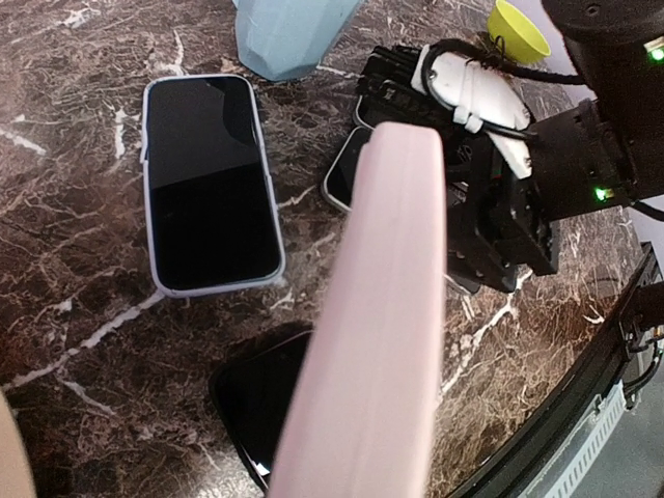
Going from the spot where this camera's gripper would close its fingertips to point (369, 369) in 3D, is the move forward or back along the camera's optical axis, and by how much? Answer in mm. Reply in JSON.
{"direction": "back", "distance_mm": 41}

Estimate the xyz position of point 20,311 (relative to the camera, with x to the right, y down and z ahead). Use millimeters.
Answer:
(-169, 34, 147)

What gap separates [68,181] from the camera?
178 millimetres

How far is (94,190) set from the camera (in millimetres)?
183

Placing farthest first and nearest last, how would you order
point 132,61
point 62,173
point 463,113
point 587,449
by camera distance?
point 587,449
point 132,61
point 62,173
point 463,113

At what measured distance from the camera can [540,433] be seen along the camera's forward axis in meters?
0.25

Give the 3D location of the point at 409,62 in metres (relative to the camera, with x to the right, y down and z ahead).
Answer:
(0.041, -0.089, 0.150)

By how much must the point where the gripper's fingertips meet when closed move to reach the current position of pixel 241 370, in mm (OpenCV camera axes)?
(-45, 8, 82)

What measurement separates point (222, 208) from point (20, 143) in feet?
0.50

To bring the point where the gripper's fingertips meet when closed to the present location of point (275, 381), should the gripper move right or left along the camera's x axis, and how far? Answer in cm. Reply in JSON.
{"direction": "left", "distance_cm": 2.8}

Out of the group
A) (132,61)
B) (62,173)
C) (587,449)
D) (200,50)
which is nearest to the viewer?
(62,173)

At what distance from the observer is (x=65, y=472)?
0.430ft

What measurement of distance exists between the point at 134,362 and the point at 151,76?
195mm

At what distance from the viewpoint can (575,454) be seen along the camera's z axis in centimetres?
25.7

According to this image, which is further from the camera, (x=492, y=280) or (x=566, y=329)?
(x=566, y=329)

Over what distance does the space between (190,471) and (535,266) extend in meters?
0.18

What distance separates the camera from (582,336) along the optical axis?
30.8cm

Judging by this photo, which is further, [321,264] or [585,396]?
[585,396]

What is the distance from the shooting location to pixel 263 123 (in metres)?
0.24

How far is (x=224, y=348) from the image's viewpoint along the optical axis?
0.613 ft

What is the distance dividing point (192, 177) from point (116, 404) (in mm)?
135

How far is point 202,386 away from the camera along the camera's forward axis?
176 mm

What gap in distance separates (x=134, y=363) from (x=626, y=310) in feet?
1.77

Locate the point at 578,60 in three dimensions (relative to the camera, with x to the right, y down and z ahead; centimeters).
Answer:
(8.7, -6.5, 8.8)

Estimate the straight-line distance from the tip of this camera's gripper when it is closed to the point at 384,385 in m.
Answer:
0.06

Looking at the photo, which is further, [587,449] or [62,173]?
[587,449]

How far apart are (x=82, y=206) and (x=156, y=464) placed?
0.17 metres
